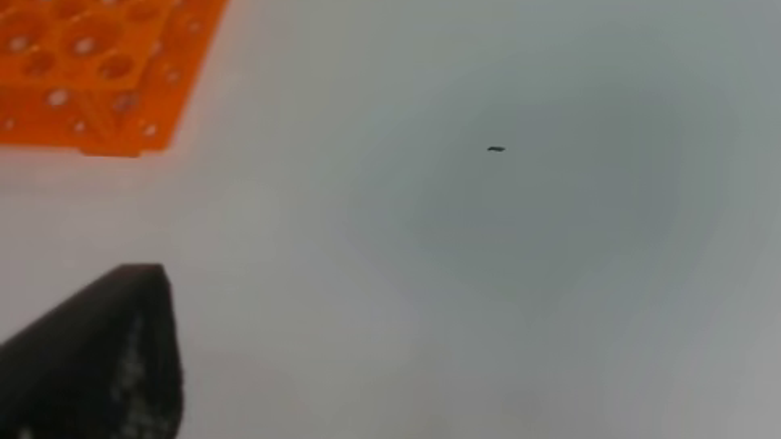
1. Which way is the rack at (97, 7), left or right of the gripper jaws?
left
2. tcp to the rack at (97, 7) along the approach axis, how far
around 13.5 inches
